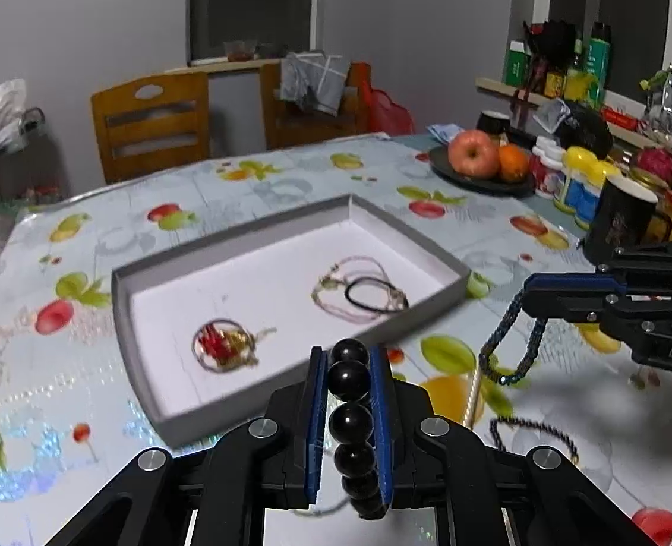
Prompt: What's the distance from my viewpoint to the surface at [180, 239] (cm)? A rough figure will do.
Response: Looks like 43 cm.

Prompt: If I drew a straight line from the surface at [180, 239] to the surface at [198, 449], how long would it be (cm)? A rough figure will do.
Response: Roughly 29 cm in a straight line.

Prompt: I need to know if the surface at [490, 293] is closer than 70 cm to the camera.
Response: yes

